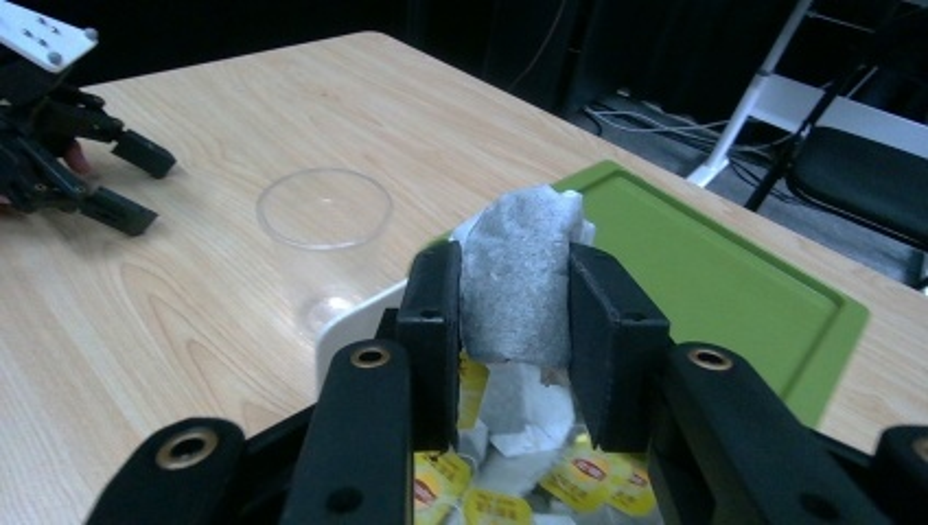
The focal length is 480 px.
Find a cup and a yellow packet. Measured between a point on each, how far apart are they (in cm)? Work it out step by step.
Cup: at (327, 204), depth ≈ 29.2 cm
Yellow packet: at (497, 502), depth ≈ 16.9 cm
Gap across the image ≈ 15.4 cm
Depth gap = 29.2 - 16.9 = 12.3 cm
Distance = sqrt(gap across the image^2 + depth gap^2) = sqrt(15.4^2 + 12.3^2) = 19.7 cm
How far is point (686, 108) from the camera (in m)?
2.01
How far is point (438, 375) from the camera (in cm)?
7.6
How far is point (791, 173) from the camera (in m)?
0.97
